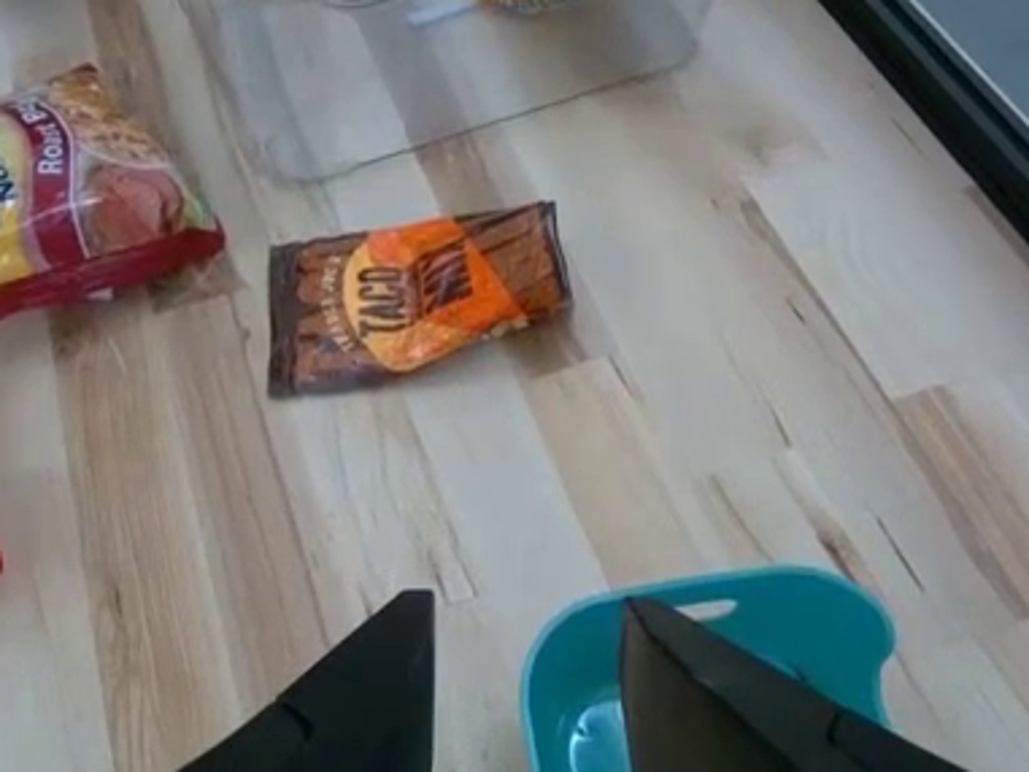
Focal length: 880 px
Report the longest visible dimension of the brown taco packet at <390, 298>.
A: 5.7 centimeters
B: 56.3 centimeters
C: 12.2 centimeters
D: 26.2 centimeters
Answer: C
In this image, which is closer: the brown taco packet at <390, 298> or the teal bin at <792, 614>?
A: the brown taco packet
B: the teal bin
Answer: B
